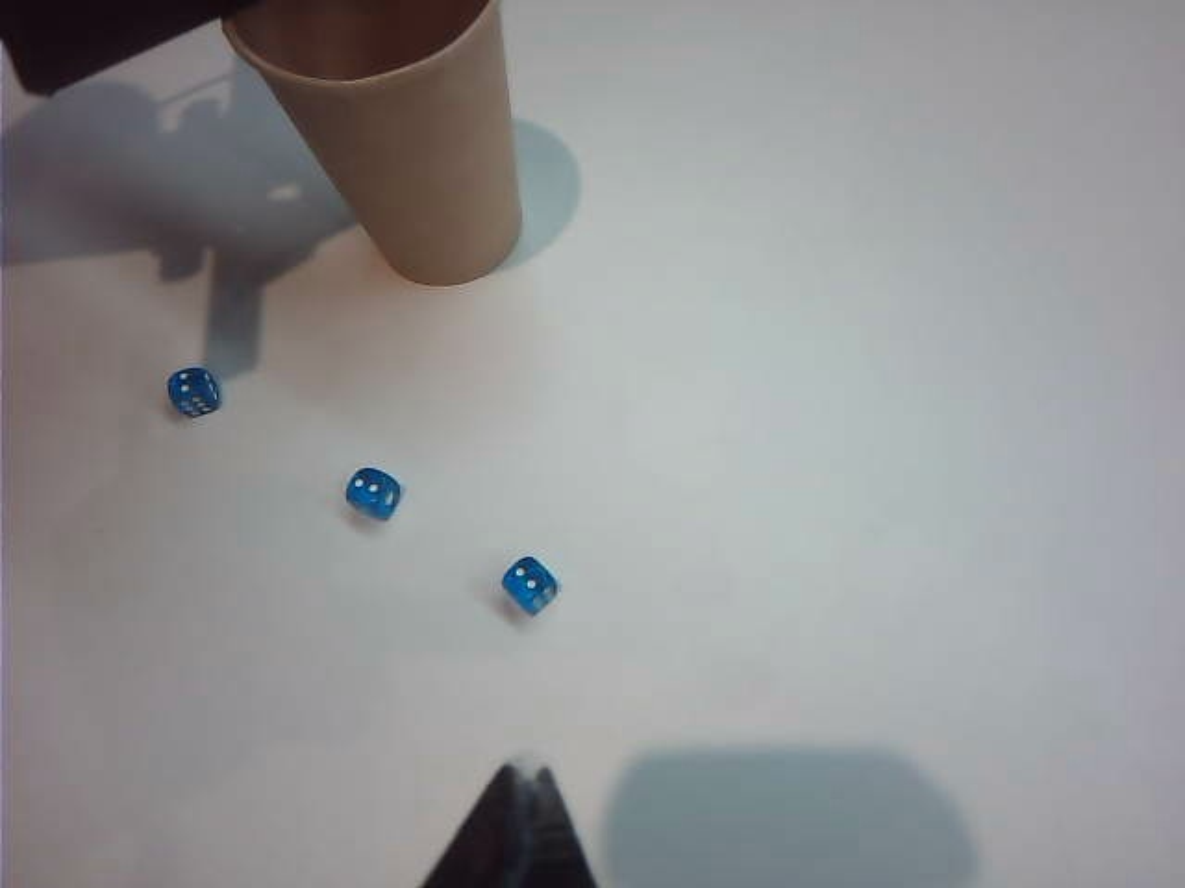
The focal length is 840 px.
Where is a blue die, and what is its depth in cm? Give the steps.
Position in the image: (528, 581)
Endpoints: (511, 565), (548, 602)
Span in the image = sqrt((548 - 511)**2 + (602 - 565)**2) = 52 px
Real span ~ 1.4 cm
Distance = focal length * real span / span in the image = 840 * 1.4 / 52 = 22.6 cm
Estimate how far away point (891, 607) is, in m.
0.232
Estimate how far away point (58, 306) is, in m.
0.311
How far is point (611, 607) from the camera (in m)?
0.239
